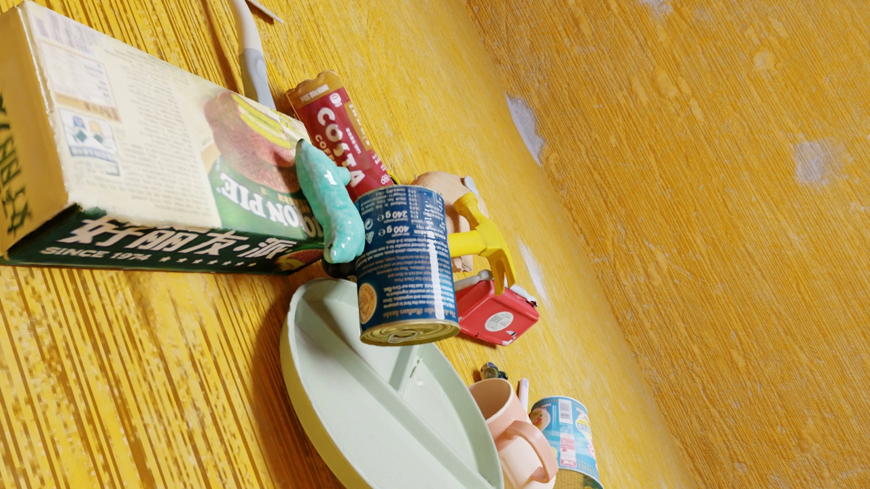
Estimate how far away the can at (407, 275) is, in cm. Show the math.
Edge pixels: (398, 185), (410, 345)
Actual span ≈ 12.4 cm
Span in the image = sqrt((410 - 398)^2 + (345 - 185)^2) = 160 px
Focal length ≈ 620 px
Depth = focal length * actual span / span in the image = 620 * 12.4 / 160 = 48.0 cm
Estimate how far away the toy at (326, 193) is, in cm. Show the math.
Edge pixels: (303, 139), (345, 263)
Actual span ≈ 9.4 cm
Span in the image = sqrt((345 - 303)^2 + (263 - 139)^2) = 131 px
Depth = focal length * actual span / span in the image = 620 * 9.4 / 131 = 44.5 cm
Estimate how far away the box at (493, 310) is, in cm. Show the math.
Edge pixels: (456, 305), (536, 305)
Actual span ≈ 10.6 cm
Span in the image = 536 - 456 = 80 px
Depth = focal length * actual span / span in the image = 620 * 10.6 / 80 = 82.2 cm
